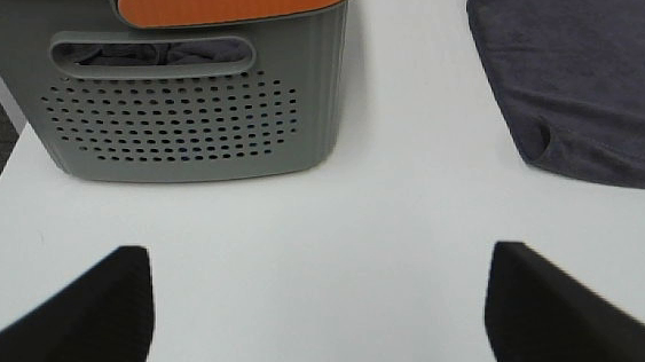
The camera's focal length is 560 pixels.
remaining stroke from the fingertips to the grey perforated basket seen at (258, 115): 10.7 inches
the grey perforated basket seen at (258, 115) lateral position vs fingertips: 1.5 inches to the left
